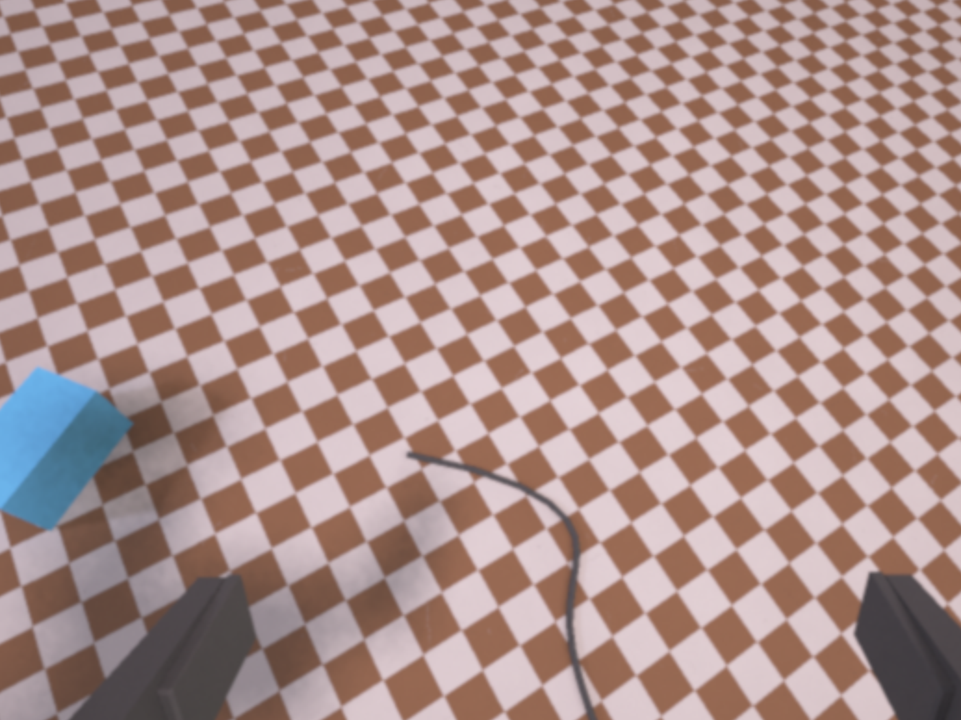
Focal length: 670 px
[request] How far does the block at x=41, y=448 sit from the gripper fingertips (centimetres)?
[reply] The block at x=41, y=448 is 27.8 cm away.
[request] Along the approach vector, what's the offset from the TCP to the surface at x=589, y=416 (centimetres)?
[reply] The surface at x=589, y=416: 23.1 cm.
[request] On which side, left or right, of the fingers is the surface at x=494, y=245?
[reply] Looks like left.
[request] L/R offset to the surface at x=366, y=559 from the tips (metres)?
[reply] Something like 0.088 m left.
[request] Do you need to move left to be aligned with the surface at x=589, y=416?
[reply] No
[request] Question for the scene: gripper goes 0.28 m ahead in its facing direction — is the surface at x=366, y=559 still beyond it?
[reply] No
